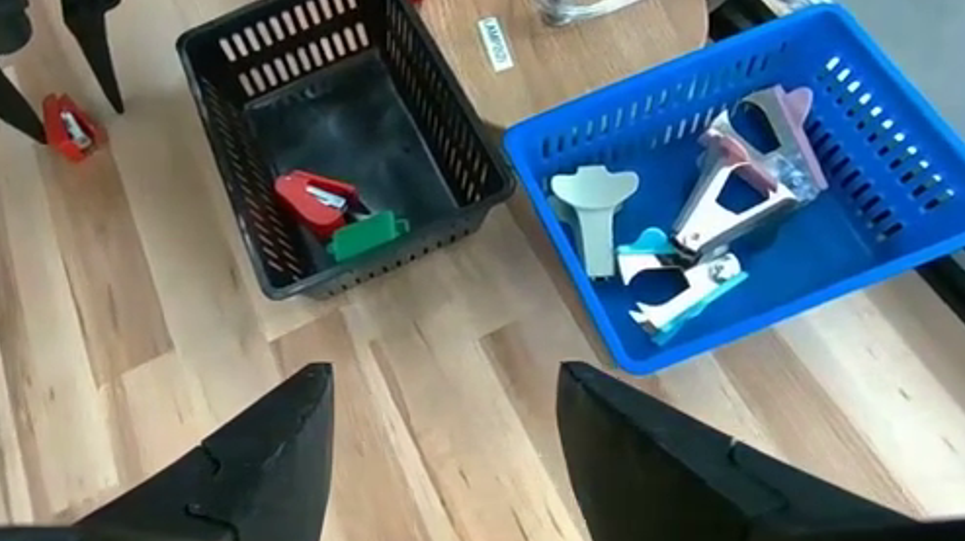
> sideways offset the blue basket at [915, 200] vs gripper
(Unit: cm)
Right: 19.9 centimetres.
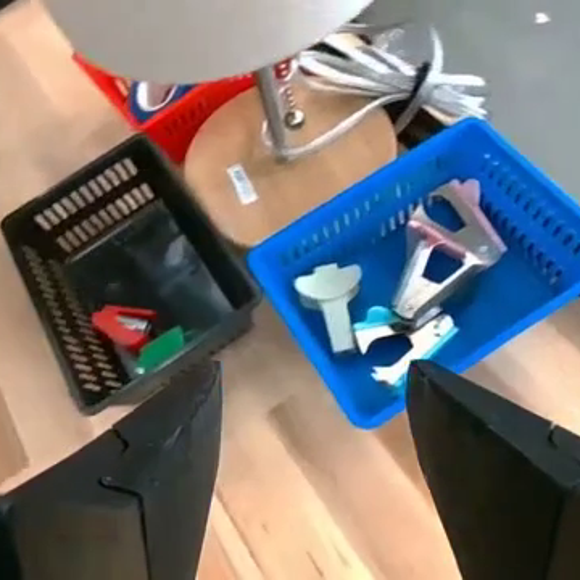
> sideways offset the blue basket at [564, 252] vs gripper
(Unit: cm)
Right: 14.3 centimetres.
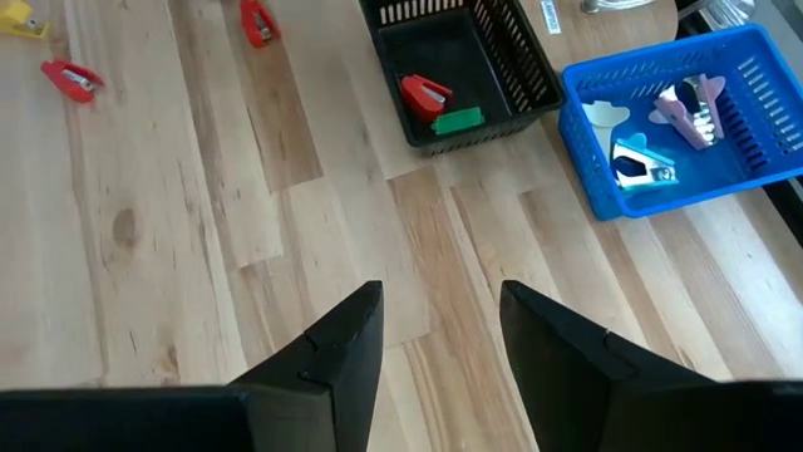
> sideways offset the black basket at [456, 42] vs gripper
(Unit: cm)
Right: 2.9 centimetres.
